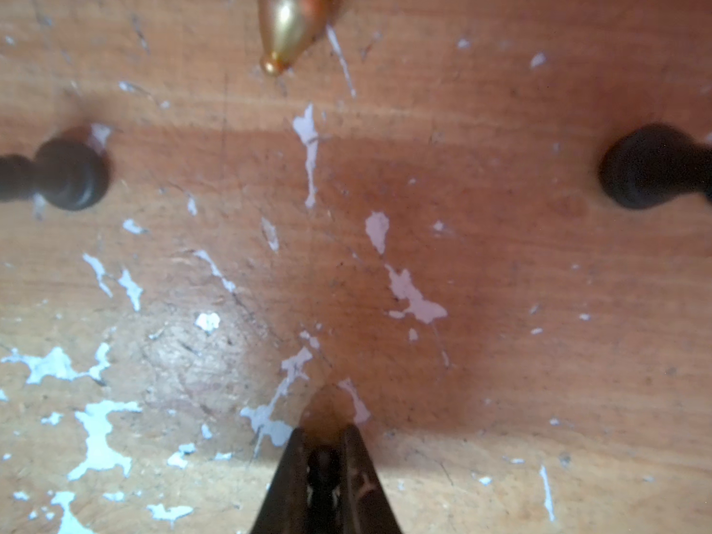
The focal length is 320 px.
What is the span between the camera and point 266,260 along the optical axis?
8.3cm

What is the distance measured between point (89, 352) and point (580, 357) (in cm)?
13.9

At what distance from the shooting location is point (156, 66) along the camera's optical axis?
70mm

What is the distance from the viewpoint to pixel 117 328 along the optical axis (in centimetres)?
8.5

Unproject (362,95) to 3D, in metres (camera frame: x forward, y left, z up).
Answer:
(0.075, -0.001, 0.037)

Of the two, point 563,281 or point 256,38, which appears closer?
point 256,38

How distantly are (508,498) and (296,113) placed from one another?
0.408ft

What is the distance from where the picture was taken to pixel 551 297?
0.092 m

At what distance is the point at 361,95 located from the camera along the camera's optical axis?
0.075m

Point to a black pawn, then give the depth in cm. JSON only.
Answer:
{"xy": [324, 478], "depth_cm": 8.8}

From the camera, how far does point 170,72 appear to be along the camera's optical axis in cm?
7.0

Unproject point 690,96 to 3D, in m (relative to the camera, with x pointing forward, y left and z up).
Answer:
(0.081, -0.076, 0.036)

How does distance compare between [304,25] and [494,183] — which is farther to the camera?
[494,183]

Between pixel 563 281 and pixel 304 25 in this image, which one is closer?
pixel 304 25

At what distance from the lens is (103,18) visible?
6.6cm

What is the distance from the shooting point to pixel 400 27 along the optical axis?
0.237 ft

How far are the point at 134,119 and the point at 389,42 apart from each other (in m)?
0.062

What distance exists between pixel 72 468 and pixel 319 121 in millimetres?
125
